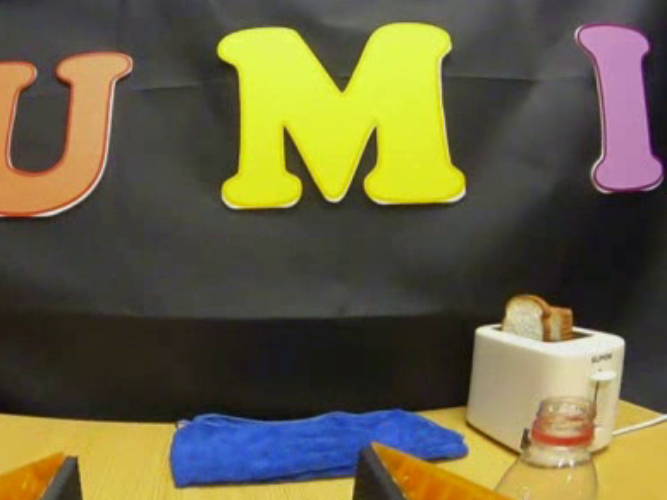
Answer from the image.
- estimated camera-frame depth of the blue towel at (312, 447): 57.7 centimetres.
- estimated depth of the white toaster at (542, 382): 54.5 centimetres.
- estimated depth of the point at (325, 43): 74.1 centimetres.
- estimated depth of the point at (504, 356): 62.3 centimetres.
